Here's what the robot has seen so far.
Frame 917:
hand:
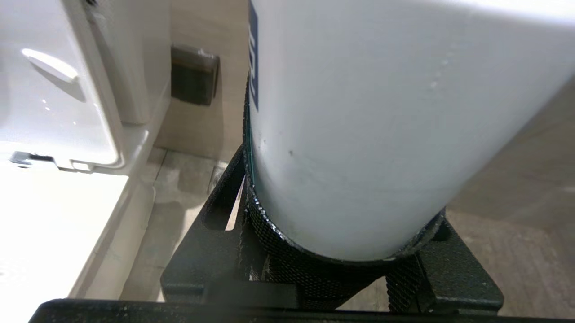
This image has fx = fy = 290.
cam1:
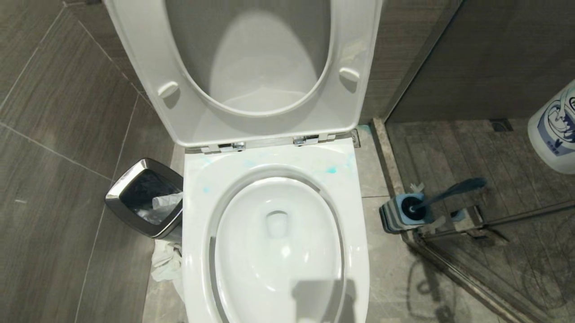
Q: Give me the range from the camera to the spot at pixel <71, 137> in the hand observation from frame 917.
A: 39.7 cm.
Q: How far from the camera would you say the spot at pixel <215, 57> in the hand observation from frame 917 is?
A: 65.4 cm.
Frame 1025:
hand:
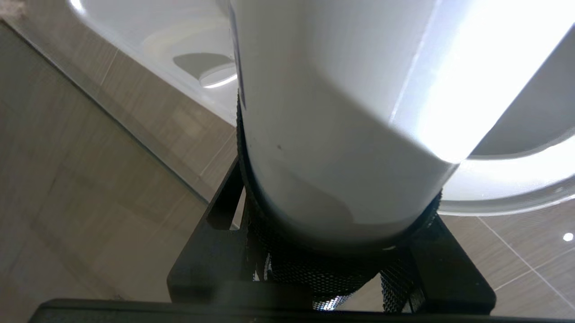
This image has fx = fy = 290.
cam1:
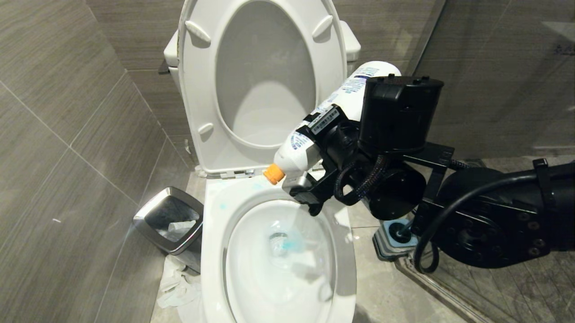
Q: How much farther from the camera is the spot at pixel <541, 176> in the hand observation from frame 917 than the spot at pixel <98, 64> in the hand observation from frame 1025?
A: 29.8 cm.
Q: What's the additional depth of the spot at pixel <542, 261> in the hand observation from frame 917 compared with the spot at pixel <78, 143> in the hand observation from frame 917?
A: 73.1 cm.
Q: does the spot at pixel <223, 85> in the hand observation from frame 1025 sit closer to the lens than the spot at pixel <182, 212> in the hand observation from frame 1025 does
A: Yes.
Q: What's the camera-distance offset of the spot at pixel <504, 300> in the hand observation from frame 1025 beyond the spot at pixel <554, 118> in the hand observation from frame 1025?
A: 39.6 cm.
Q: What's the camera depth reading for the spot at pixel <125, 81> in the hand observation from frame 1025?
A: 65.6 cm.
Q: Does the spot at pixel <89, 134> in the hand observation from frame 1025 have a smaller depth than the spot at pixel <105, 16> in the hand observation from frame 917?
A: No.
